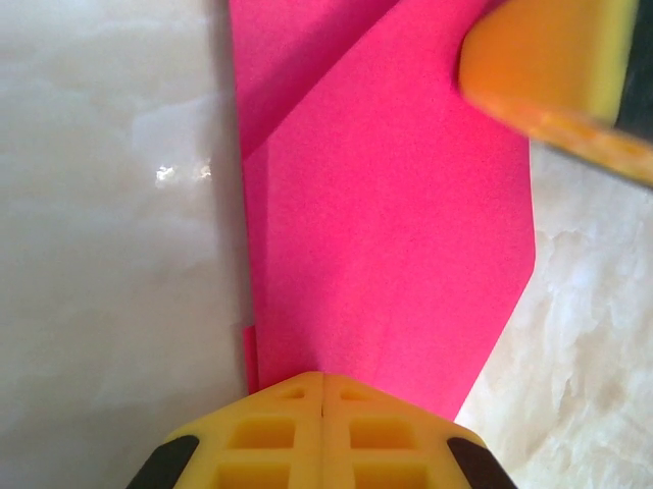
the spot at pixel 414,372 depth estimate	0.11 m
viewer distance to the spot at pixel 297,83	0.08 m
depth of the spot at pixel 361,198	0.09 m
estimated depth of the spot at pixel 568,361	0.16 m
